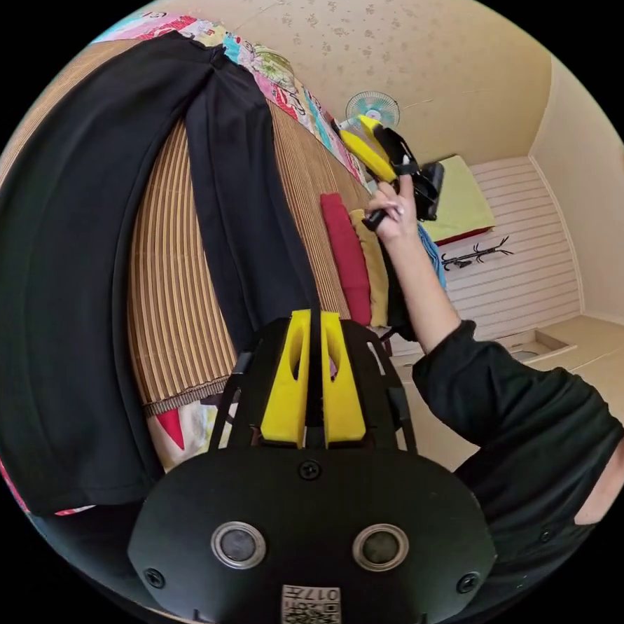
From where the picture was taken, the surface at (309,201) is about 21.6in away.
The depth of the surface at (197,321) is 8.7in.
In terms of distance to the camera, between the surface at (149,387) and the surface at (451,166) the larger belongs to the surface at (451,166).
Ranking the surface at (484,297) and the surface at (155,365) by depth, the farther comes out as the surface at (484,297).
